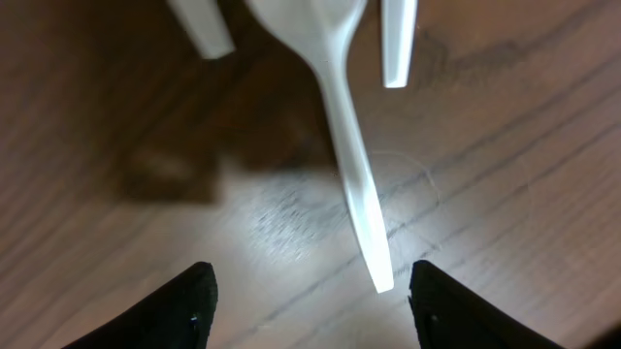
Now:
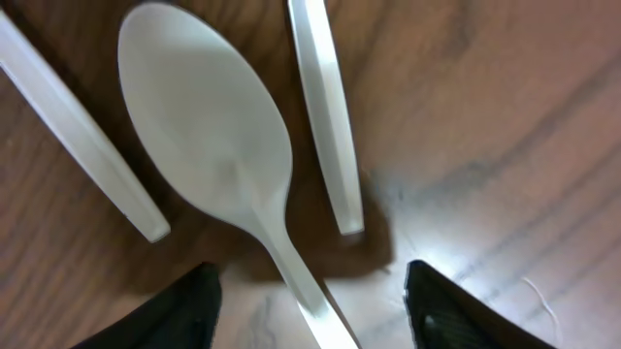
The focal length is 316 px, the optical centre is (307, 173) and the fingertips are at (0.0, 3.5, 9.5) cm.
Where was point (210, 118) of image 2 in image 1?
out of view
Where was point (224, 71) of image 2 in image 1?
out of view
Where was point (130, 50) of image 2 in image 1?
out of view
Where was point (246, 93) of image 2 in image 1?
out of view
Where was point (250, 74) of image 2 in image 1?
out of view
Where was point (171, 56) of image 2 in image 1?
out of view
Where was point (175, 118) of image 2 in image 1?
out of view
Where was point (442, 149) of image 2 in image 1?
[490, 22]
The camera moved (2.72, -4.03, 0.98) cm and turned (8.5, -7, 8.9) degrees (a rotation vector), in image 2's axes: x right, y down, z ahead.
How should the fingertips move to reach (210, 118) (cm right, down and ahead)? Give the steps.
Same point in image 1: out of view, so can't triangulate
Estimated depth: about 8.9 cm
Right of the camera = (x - centre x) * depth / focal length = (210 - 307) * 8.9 / 316 = -2.7 cm
Down from the camera = (y - centre y) * depth / focal length = (118 - 173) * 8.9 / 316 = -1.5 cm
From the fingertips = (right, down, depth) - fingertips = (-2.7, -1.5, 8.9) - (0.0, 3.5, 9.5) = (-2.7, -5.0, -0.6) cm
Between the fingers? no
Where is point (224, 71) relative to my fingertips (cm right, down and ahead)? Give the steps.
Same point in image 1: out of view, so can't triangulate
Estimated depth: about 8.5 cm
Right of the camera = (x - centre x) * depth / focal length = (224 - 307) * 8.5 / 316 = -2.2 cm
Down from the camera = (y - centre y) * depth / focal length = (71 - 173) * 8.5 / 316 = -2.7 cm
From the fingertips = (right, down, depth) - fingertips = (-2.2, -2.7, 8.5) - (0.0, 3.5, 9.5) = (-2.2, -6.2, -1.0) cm
Between the fingers? no
